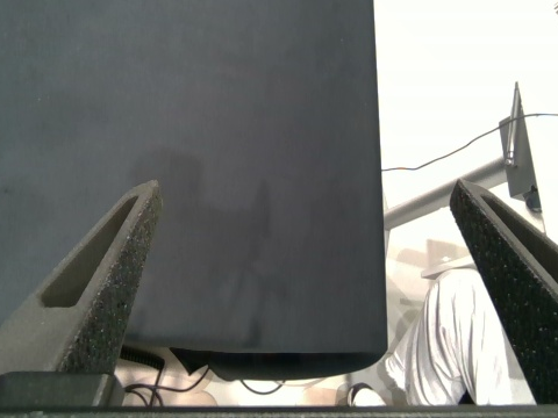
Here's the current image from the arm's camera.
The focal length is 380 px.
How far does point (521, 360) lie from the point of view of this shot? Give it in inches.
3.6 in
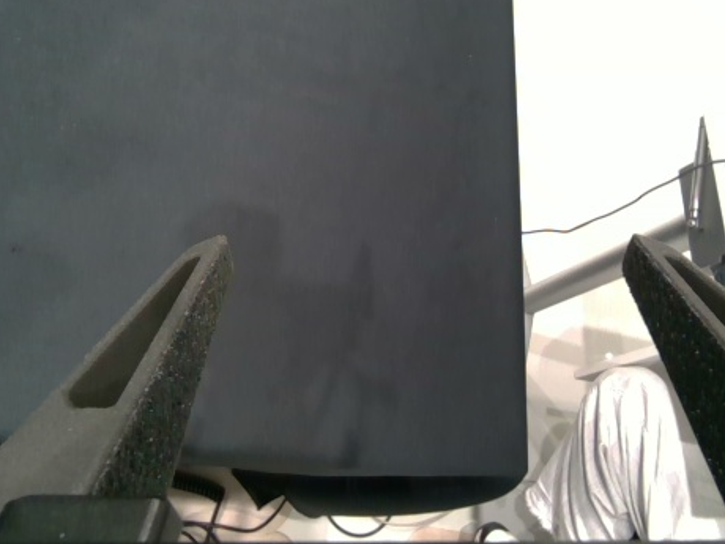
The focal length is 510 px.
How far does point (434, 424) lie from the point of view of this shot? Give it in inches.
14.7 in
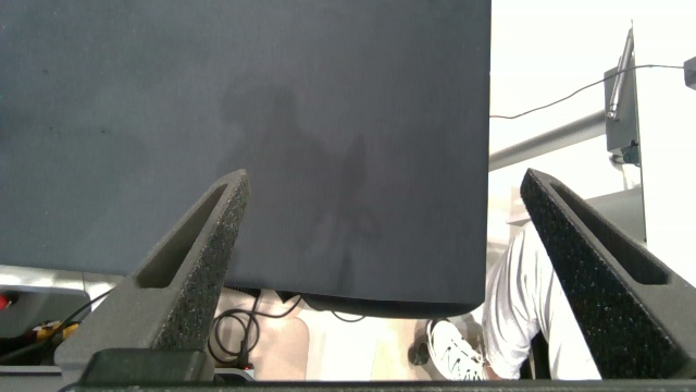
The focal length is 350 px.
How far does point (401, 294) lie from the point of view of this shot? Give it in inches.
13.5 in
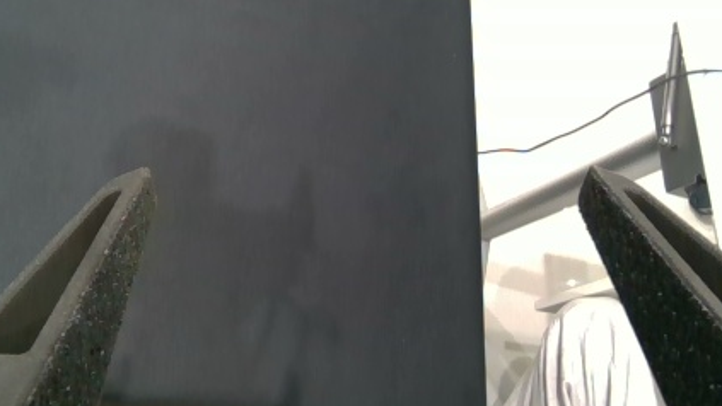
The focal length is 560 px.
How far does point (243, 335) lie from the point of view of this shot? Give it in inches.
13.5 in
